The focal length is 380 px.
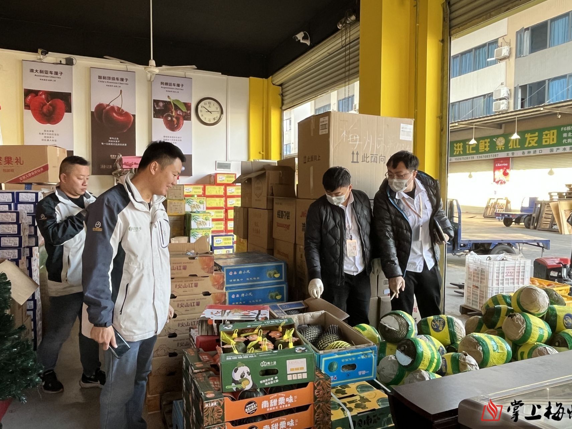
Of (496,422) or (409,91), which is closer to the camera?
(496,422)

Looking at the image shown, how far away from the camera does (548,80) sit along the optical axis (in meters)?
10.7

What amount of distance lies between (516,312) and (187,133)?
663 cm

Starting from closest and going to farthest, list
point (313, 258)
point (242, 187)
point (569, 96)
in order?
1. point (313, 258)
2. point (242, 187)
3. point (569, 96)

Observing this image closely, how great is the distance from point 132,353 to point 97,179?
588cm

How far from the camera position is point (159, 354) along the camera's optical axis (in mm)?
2206

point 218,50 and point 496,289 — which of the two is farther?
point 218,50

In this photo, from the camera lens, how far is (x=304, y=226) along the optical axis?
109 inches

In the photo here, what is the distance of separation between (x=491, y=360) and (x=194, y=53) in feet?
23.8

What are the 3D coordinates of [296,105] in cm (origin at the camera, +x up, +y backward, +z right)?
(209, -739, 20)

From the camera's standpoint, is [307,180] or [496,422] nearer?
[496,422]

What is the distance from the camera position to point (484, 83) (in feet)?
40.7

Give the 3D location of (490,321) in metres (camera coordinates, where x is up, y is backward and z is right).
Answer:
(-0.50, -1.80, 0.95)

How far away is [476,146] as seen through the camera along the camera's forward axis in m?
13.3

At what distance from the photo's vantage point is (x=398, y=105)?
155 inches

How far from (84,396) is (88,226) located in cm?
151

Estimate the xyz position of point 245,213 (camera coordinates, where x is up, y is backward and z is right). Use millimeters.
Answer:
(13, -3821, -401)

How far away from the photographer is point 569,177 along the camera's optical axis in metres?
11.2

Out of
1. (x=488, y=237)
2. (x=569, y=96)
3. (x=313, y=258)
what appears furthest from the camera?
(x=569, y=96)

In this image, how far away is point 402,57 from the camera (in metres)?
3.91

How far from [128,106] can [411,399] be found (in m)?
7.26

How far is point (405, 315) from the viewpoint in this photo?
1.71 meters

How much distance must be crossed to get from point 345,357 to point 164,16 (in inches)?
242
